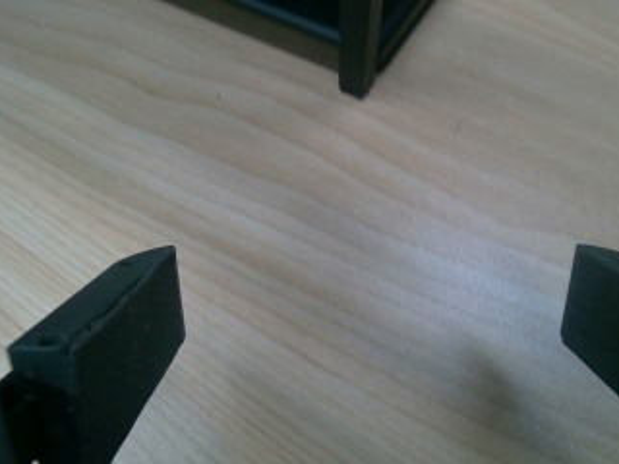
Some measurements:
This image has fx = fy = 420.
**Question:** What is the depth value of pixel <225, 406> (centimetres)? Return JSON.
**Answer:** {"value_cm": 11.3}

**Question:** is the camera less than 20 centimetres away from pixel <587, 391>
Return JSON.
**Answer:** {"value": true}

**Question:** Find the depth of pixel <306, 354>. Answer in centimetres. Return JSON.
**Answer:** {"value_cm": 11.8}

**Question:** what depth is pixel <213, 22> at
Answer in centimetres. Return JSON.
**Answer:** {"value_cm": 18.8}

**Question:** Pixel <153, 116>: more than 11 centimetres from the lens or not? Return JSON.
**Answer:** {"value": true}

